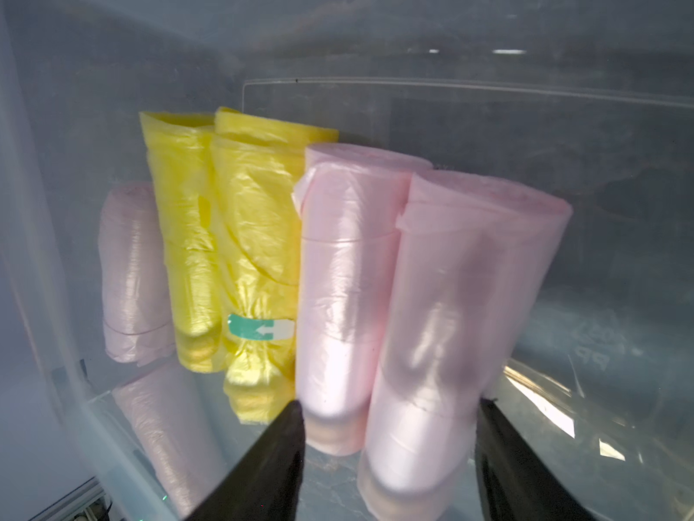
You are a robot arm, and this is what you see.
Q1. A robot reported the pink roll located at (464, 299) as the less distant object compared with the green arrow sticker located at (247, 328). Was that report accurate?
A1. yes

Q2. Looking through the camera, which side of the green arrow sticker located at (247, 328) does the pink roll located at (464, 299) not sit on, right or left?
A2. left

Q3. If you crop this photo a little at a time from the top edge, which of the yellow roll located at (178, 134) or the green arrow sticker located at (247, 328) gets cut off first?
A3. the yellow roll

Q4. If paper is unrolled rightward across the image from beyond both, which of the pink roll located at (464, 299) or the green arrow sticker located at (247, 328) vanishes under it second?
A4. the pink roll

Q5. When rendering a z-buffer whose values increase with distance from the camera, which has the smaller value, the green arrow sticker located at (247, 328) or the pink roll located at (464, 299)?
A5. the pink roll

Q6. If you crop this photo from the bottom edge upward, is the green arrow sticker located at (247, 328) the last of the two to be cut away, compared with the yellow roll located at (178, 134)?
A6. no

